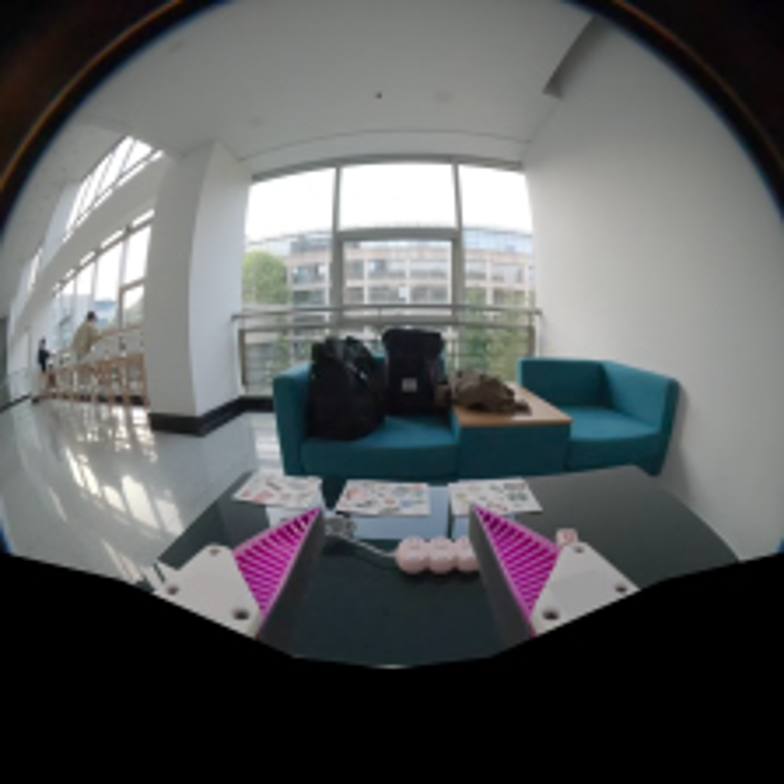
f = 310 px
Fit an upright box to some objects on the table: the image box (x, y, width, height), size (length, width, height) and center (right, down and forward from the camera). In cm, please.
- pink ball object: [427, 536, 31, 38], [5.1, 5.0, 3.8], [8.2, 28.1, 45.8] cm
- pink ball object: [396, 536, 34, 38], [5.7, 5.7, 3.6], [3.1, 28.1, 46.3] cm

